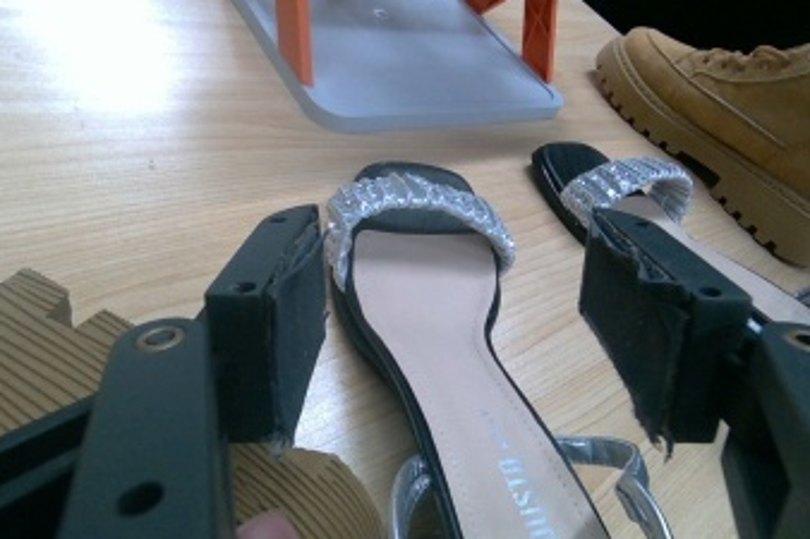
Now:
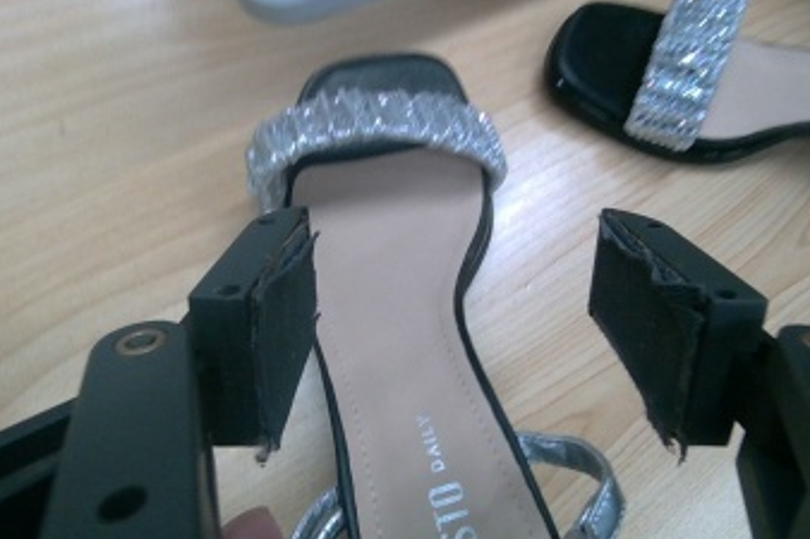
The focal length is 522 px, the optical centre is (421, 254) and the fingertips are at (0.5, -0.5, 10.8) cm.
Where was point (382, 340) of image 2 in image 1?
[438, 358]
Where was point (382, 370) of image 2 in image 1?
[443, 377]
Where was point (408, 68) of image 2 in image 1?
[437, 175]
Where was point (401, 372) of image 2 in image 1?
[458, 380]
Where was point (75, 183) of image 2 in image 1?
[159, 207]
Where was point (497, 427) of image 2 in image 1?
[538, 426]
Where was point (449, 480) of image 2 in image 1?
[512, 456]
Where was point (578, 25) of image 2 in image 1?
[550, 150]
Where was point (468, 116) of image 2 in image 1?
[484, 207]
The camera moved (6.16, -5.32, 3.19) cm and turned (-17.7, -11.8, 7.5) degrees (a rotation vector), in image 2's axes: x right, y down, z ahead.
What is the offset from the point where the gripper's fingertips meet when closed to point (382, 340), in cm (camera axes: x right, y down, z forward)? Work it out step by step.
Same point in image 1: (438, 358)
Lens distortion: small
Without the rotation = (438, 358) rotated by (17.7, 11.8, -7.5) degrees = (551, 185)
Disparity in x = 551 - 382 = 169 px
Pixels from centre = 551 - 421 = 130 px
Depth = (focal length * move right - pixels from centre * move ahead) / disparity = (522 * 6.16 - 130 * 3.19) / 169 = (3215.52 - 414.7) / 169 = 2800.82 / 169 = 16.6 cm
Right of the camera = (x - centre x) * depth / focal length = (382 - 421) * 16.6 / 522 = -1.2 cm
Down from the camera = (y - centre y) * depth / focal length = (340 - 254) * 16.6 / 522 = 2.7 cm
Offset = (right, down, depth) - fingertips = (-1.2, 2.7, 16.6) - (0.5, -0.5, 10.8) = (-1.7, 3.2, 5.8) cm
Would the fingertips close on that exact spot? no
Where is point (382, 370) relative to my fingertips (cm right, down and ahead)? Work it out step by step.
Same point in image 1: (443, 377)
Lens distortion: small
Without the rotation = (443, 377) rotated by (17.7, 11.8, -7.5) degrees = (558, 203)
Disparity in x = 558 - 382 = 176 px
Pixels from centre = 558 - 421 = 137 px
Depth = (focal length * move right - pixels from centre * move ahead) / disparity = (522 * 6.16 - 137 * 3.19) / 176 = (3215.52 - 437.03) / 176 = 2778.49 / 176 = 15.8 cm
Right of the camera = (x - centre x) * depth / focal length = (382 - 421) * 15.8 / 522 = -1.2 cm
Down from the camera = (y - centre y) * depth / focal length = (370 - 254) * 15.8 / 522 = 3.5 cm
Offset = (right, down, depth) - fingertips = (-1.2, 3.5, 15.8) - (0.5, -0.5, 10.8) = (-1.7, 4.0, 5.0) cm
Would the fingertips close on that exact spot? no
